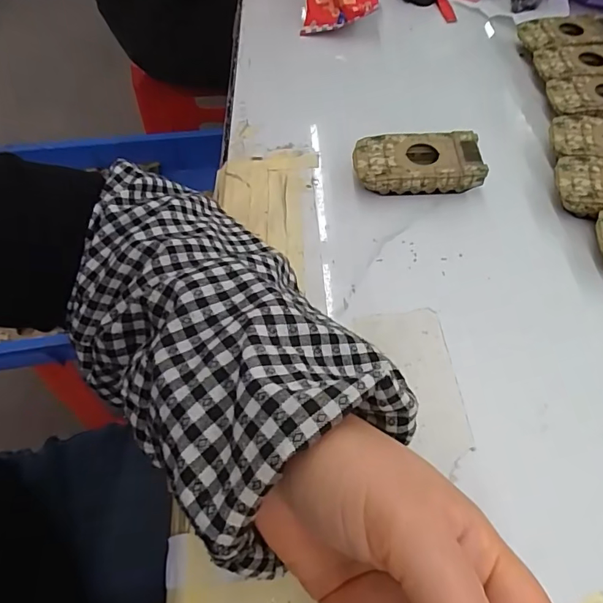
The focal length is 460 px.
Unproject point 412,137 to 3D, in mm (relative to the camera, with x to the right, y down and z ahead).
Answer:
(88, -130, 342)

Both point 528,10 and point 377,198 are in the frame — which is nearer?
point 377,198

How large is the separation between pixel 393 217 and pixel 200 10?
27.16 inches

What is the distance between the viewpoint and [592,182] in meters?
0.306

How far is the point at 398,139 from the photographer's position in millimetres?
343

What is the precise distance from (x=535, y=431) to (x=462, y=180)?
0.180 m

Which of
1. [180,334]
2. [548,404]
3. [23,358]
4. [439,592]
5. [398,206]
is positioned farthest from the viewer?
[23,358]

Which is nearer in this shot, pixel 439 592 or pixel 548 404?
pixel 439 592

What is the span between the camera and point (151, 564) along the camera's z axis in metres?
0.402

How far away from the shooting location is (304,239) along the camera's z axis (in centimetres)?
33.2

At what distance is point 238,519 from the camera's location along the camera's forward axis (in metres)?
0.158

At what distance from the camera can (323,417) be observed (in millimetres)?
157

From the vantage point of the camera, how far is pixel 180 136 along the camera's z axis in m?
0.743

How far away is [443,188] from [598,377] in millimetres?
166

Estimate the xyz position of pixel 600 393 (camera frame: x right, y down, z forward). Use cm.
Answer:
(17.6, 5.3, 25.3)

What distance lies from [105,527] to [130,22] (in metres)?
0.898

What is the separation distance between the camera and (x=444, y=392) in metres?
0.264

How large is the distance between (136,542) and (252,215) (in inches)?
11.14

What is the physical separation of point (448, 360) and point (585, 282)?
11.3 centimetres

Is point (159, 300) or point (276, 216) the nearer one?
point (159, 300)

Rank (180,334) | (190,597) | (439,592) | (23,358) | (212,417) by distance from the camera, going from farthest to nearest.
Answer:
(23,358)
(190,597)
(180,334)
(212,417)
(439,592)

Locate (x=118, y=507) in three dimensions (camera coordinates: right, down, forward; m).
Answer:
(-0.147, 0.167, 0.411)

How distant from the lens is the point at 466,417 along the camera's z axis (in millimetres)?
256
